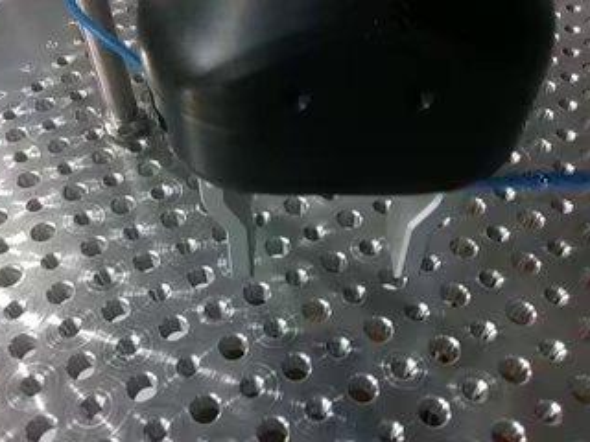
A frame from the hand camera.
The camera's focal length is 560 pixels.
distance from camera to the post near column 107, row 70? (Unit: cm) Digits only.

20.8

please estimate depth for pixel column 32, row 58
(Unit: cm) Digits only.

26.4

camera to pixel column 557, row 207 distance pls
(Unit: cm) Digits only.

20.5

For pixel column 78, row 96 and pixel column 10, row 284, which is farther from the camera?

pixel column 78, row 96

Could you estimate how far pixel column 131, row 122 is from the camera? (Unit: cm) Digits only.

22.7

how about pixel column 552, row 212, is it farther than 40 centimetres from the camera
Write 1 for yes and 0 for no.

0

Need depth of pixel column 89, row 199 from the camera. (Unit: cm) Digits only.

20.7

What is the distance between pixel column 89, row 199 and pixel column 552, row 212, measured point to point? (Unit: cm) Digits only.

16.9

